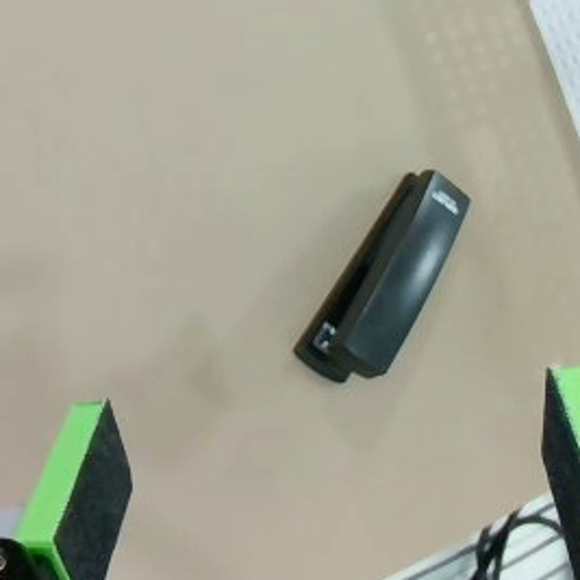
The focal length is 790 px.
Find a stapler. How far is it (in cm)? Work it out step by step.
Location: (387, 276)
Opposite edges: (328, 378), (452, 184)
Size in the image = sqrt((452 - 328)^2 + (378 - 184)^2) = 230 px
Actual size ≈ 12.0 cm
Distance = focal length * actual size / size in the image = 790 * 12.0 / 230 = 41.2 cm
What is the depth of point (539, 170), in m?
0.460
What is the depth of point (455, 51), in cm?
45.6
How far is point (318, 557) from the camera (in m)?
0.393
